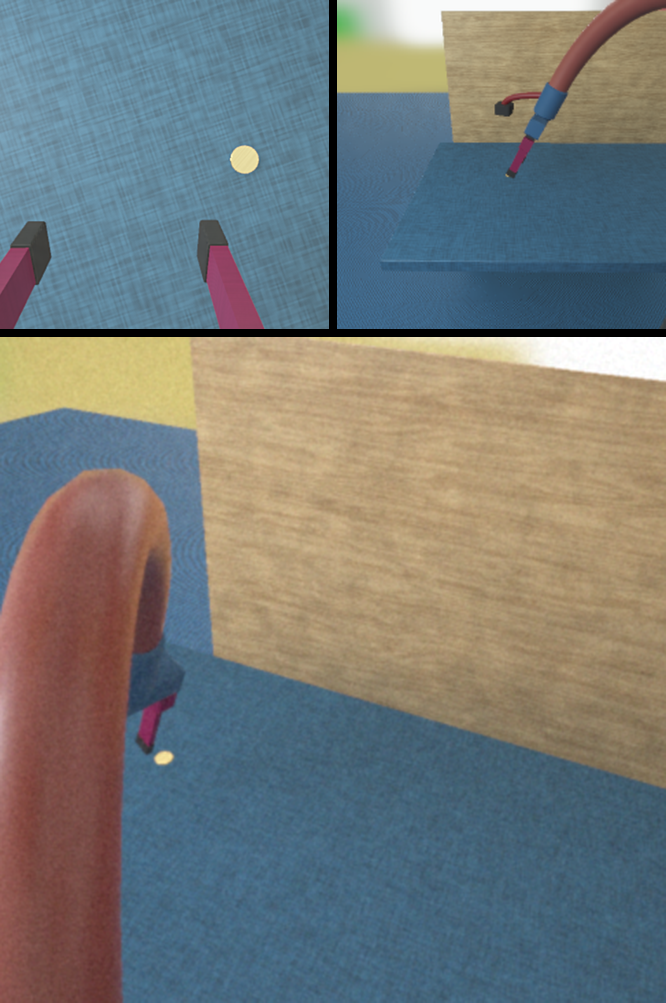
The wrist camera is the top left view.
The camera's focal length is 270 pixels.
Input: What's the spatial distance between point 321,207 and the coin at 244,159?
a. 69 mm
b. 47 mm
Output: a.
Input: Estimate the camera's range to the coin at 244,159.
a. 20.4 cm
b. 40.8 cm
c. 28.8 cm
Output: a.
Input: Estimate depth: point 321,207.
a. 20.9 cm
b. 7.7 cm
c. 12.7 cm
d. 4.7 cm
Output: a.
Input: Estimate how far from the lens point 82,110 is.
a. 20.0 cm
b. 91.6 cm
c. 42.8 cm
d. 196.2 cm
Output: a.
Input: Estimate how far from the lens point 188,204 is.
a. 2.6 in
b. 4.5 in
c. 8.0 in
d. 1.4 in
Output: c.
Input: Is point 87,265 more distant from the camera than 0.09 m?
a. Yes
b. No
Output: a.
